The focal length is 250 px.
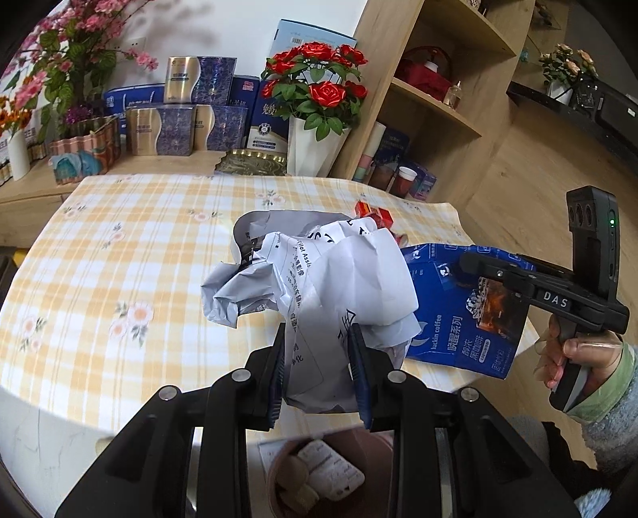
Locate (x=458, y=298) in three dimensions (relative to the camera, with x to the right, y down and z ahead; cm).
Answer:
(14.0, 3.9, 21.9)

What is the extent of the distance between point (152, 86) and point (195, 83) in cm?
20.2

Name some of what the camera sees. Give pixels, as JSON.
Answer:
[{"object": "round pink bin", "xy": [275, 481]}]

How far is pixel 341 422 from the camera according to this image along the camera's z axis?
237 millimetres

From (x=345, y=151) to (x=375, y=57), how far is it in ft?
1.048

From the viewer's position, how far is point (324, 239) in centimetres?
11.3

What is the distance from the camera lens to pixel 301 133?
0.593 metres

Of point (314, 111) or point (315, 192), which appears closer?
point (314, 111)

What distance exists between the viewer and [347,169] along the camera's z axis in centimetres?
67.4

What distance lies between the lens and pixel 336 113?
54.6 centimetres

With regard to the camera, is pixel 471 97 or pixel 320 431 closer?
pixel 320 431

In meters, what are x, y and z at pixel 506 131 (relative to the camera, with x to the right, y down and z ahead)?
(0.689, -0.473, 0.621)

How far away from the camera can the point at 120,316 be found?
0.774 ft

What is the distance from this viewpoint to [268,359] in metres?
0.085

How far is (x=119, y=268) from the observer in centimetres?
28.2

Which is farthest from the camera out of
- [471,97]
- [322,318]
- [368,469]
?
[471,97]

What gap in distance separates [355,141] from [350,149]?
34mm

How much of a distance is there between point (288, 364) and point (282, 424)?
180 mm
